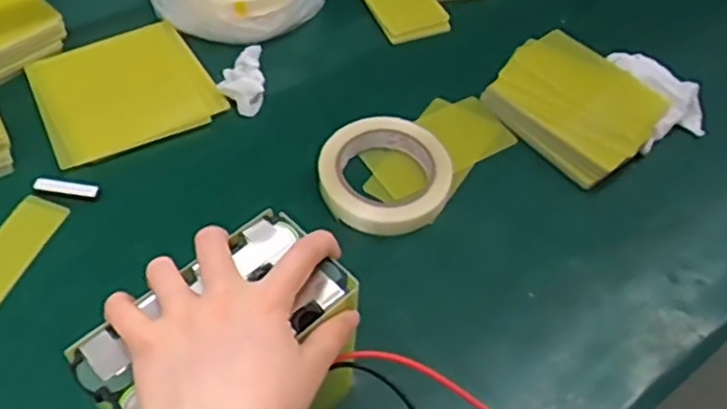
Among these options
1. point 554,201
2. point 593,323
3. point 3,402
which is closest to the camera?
point 3,402

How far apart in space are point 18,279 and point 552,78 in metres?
0.486

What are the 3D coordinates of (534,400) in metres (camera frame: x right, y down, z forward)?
(0.121, 0.138, 0.493)

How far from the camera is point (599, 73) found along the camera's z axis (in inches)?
25.42

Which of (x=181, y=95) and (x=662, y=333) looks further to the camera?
(x=181, y=95)

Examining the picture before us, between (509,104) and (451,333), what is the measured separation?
231 millimetres

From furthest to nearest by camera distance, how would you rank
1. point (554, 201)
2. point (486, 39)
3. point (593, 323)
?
point (486, 39)
point (554, 201)
point (593, 323)

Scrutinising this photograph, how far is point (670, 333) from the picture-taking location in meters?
0.525

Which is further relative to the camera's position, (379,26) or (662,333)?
(379,26)

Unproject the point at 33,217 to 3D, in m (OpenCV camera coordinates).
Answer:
(-0.264, 0.010, 0.561)

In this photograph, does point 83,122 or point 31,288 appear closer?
point 31,288

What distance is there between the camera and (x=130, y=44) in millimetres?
662

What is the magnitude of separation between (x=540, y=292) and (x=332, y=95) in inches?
10.78

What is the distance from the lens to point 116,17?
72.4 cm

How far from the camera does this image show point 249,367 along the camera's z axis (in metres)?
0.312

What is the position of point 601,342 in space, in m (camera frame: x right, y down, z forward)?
(0.176, 0.102, 0.518)

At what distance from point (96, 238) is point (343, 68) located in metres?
0.287

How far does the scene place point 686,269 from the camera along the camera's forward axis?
565 mm

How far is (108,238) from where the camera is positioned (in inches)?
21.99

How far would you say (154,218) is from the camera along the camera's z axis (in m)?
0.571

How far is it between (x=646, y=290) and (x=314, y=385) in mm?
333

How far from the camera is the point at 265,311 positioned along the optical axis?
343 millimetres

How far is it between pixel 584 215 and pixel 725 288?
12.1 centimetres
